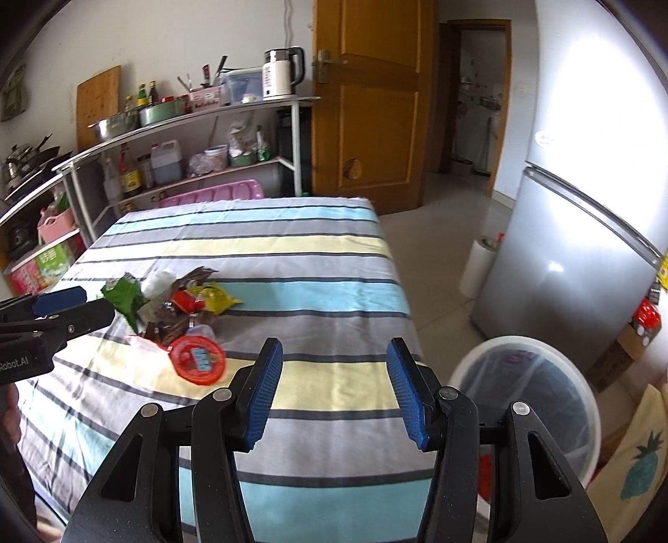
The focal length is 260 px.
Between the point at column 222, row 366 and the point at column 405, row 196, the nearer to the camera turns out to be the point at column 222, row 366.
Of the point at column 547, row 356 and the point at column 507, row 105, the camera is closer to the point at column 547, row 356.
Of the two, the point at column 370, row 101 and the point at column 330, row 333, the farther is the point at column 370, row 101.
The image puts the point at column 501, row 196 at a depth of 201.4 cm.
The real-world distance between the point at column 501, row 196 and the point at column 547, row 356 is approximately 241.2 cm.
